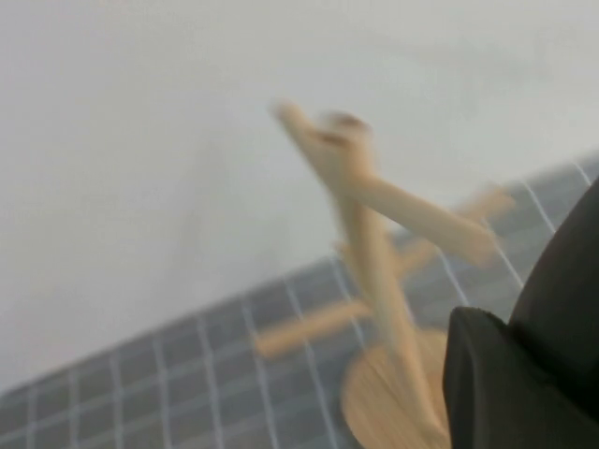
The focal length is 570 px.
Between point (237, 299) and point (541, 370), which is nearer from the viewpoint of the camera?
point (541, 370)

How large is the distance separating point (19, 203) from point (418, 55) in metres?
0.32

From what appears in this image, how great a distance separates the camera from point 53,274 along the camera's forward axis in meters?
0.50

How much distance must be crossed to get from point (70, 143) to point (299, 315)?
25.4cm

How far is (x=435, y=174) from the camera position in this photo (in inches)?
21.07

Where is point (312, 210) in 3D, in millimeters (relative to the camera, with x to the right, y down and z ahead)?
(17, -20, 530)

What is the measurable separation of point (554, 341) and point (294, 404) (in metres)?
0.41

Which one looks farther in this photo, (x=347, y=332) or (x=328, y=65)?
(x=347, y=332)

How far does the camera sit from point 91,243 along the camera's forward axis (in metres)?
0.48

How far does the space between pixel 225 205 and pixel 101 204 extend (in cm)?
10.1

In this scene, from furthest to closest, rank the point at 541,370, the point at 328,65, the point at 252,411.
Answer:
1. the point at 252,411
2. the point at 328,65
3. the point at 541,370

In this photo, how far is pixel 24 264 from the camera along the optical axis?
481 millimetres

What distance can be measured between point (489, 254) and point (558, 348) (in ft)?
1.41

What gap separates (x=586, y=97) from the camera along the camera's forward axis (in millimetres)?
507

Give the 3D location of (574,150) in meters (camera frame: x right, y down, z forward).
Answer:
(0.265, -0.077, 0.540)

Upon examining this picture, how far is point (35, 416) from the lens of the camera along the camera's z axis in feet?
1.86

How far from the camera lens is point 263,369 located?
0.51 meters

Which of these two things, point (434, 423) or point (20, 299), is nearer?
point (434, 423)

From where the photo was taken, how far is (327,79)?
0.41m

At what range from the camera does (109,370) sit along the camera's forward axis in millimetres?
568

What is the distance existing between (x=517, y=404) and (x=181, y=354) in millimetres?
503

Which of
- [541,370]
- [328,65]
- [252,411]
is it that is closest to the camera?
[541,370]

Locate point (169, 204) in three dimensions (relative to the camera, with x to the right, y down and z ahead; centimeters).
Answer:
(-10.3, -2.3, 47.2)
